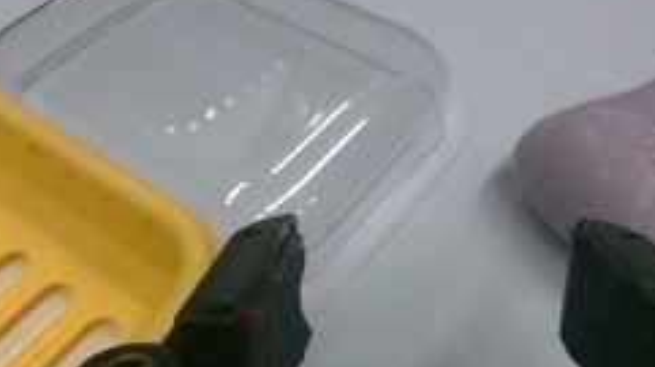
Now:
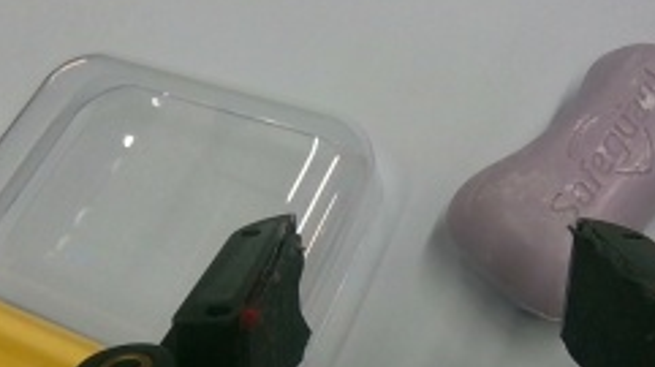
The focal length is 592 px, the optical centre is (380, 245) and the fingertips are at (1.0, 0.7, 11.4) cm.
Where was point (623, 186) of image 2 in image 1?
out of view
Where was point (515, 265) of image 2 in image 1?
[584, 195]
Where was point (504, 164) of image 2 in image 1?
[592, 101]
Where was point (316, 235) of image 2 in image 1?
[366, 150]
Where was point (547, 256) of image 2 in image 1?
[623, 189]
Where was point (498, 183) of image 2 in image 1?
[583, 113]
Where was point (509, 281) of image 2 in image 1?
[575, 213]
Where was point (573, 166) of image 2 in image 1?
out of view
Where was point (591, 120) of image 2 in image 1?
out of view
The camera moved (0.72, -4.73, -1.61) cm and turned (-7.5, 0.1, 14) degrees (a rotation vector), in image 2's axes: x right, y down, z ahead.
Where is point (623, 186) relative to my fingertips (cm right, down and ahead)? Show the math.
In image 1: out of view, so can't triangulate
Depth ~ 15.5 cm
Right of the camera = (x - centre x) * depth / focal length = (623 - 380) * 15.5 / 592 = 6.4 cm
Down from the camera = (y - centre y) * depth / focal length = (186 - 245) * 15.5 / 592 = -1.5 cm
From the fingertips = (right, down, depth) - fingertips = (6.4, -1.5, 15.5) - (1.0, 0.7, 11.4) = (5.4, -2.2, 4.1) cm
If I closed now, would that point be between the fingertips? no
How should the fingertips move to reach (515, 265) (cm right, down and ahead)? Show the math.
In image 1: (584, 195)
Lens distortion: small
Without the rotation = (584, 195) rotated by (7.5, -0.1, -14) degrees = (560, 67)
Shift in y = 67 - 265 = -198 px
Pixels from centre = 67 - 245 = -178 px
Depth = (focal length * move down - pixels from centre * move ahead) / shift = (592 * (-4.73) - (-178) * (-1.61)) / (-198) = (-2800.16 - 286.58) / (-198) = -3086.74 / (-198) = 15.6 cm
Right of the camera = (x - centre x) * depth / focal length = (515 - 380) * 15.6 / 592 = 3.6 cm
Down from the camera = (y - centre y) * depth / focal length = (265 - 245) * 15.6 / 592 = 0.5 cm
From the fingertips = (right, down, depth) - fingertips = (3.6, 0.5, 15.6) - (1.0, 0.7, 11.4) = (2.6, -0.2, 4.2) cm
If I closed now, would that point be between the fingertips? no
